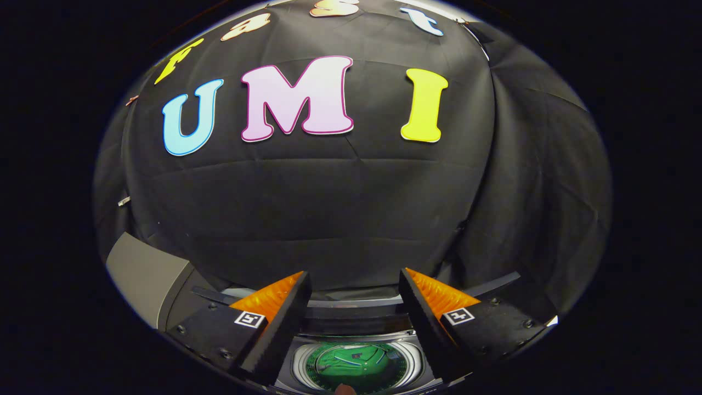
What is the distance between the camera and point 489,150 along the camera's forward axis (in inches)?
20.46

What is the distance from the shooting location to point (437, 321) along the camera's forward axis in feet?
0.221

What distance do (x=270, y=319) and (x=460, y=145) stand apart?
67.7 centimetres

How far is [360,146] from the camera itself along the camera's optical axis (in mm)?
493

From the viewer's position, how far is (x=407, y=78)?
15.37 inches

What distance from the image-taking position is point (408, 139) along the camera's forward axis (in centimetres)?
49.4

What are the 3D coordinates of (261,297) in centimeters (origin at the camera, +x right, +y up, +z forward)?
(-6.3, -7.2, 9.5)

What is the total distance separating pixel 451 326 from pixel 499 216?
2.265 ft

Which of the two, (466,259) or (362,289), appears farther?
(362,289)

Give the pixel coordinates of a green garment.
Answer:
(354, 359)

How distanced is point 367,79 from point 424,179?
40.8cm

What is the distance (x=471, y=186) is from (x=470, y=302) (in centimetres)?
66.3

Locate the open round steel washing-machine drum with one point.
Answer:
(300, 366)

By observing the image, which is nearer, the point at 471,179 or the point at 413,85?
the point at 413,85

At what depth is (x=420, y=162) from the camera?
533 millimetres

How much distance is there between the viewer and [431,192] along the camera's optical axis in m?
0.592

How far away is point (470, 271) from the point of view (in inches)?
25.50

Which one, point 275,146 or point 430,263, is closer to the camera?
point 275,146

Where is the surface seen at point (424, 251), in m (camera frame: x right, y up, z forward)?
(0.311, -0.238, 0.737)
